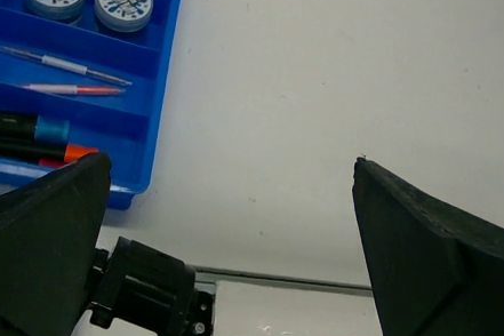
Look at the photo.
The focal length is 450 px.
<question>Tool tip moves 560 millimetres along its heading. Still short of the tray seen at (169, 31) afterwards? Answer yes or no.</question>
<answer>no</answer>
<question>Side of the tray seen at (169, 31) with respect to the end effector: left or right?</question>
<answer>left</answer>
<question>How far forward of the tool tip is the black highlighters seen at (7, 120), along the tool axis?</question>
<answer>198 millimetres</answer>
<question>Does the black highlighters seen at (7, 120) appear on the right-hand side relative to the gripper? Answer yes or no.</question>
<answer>no</answer>
